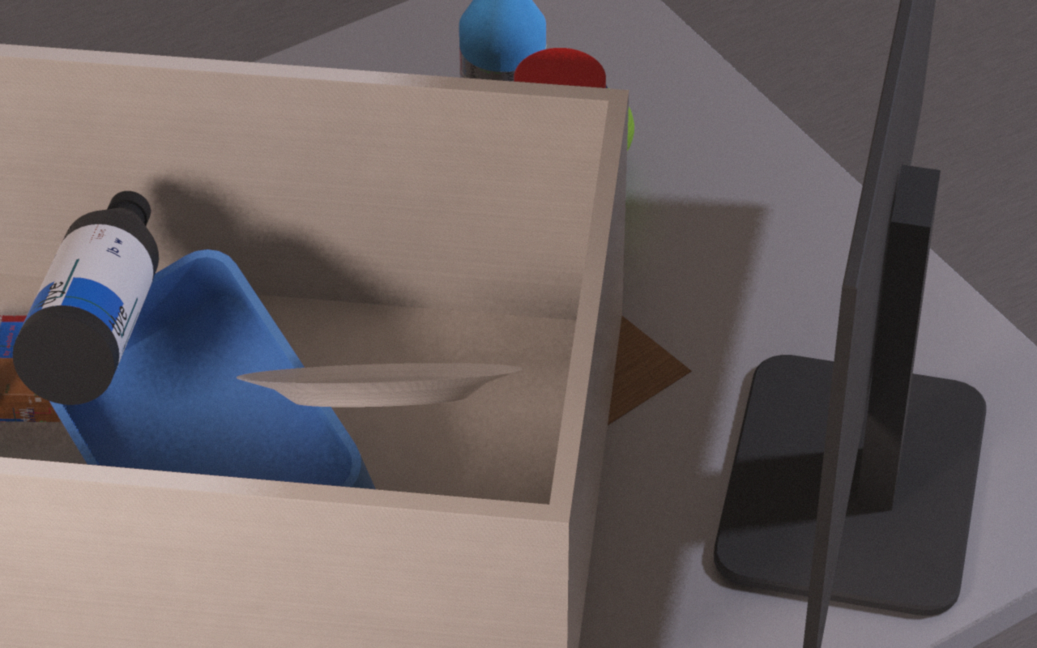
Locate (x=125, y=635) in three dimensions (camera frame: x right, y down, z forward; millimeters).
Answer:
(-252, 200, 1798)

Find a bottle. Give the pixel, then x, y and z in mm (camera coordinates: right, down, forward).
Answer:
(88,303), at (-279, -13, 1821)

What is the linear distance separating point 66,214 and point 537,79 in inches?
14.30

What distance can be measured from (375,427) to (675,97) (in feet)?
1.424

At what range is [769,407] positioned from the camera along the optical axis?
2024 millimetres

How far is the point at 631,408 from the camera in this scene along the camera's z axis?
2037 mm

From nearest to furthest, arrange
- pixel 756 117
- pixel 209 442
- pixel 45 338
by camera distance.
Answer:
pixel 45 338 → pixel 209 442 → pixel 756 117

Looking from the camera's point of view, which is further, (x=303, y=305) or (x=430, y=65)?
(x=430, y=65)

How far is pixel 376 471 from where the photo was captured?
199.1 cm

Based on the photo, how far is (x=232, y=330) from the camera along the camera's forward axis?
1.995 m

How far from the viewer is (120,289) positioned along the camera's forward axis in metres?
1.855

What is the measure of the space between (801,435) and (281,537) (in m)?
0.457

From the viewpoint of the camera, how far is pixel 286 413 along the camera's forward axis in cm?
195.8

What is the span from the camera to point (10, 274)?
213.4cm

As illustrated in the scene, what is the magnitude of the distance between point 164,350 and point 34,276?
0.188m

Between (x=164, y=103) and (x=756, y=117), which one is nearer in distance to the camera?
(x=164, y=103)

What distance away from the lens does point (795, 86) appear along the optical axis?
338.7 centimetres

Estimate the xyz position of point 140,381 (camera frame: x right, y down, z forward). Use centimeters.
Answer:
(-26.8, 4.0, 198.7)
